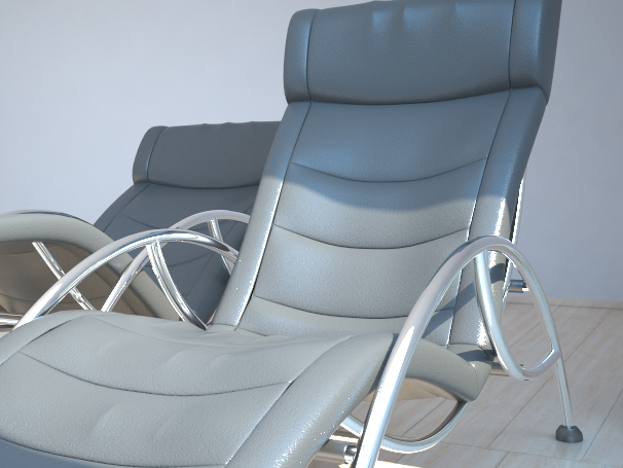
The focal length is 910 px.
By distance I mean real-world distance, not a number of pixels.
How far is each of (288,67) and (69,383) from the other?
1376 millimetres

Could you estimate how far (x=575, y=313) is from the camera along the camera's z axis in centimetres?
454

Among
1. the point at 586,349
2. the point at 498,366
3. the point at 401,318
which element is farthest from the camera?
the point at 586,349

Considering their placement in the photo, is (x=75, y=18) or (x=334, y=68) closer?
(x=334, y=68)

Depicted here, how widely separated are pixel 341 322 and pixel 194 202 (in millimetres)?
1320

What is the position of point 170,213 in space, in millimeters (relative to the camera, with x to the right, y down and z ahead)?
(-518, -75, 3313)

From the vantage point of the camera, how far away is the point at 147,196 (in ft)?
11.2

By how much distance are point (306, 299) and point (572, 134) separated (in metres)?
2.82

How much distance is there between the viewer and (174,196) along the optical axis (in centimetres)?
341

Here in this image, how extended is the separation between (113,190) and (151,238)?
157 inches

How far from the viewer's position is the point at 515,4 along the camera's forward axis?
235 centimetres

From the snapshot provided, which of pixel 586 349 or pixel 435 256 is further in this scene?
pixel 586 349

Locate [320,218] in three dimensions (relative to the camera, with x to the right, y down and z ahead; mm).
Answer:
(21, -39, 2342)

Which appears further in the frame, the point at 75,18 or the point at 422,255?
the point at 75,18

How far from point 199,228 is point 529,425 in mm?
1270

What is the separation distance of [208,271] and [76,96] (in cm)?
350

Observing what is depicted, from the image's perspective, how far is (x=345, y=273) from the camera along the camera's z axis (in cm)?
224

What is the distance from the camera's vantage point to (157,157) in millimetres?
3529

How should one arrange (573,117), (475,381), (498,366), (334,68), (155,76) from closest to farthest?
(475,381), (498,366), (334,68), (573,117), (155,76)

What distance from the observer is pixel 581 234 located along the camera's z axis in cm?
467

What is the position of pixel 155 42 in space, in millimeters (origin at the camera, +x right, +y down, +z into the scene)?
(-975, -1197, 5668)

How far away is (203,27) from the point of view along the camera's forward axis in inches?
217

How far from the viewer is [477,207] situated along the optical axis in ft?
7.05
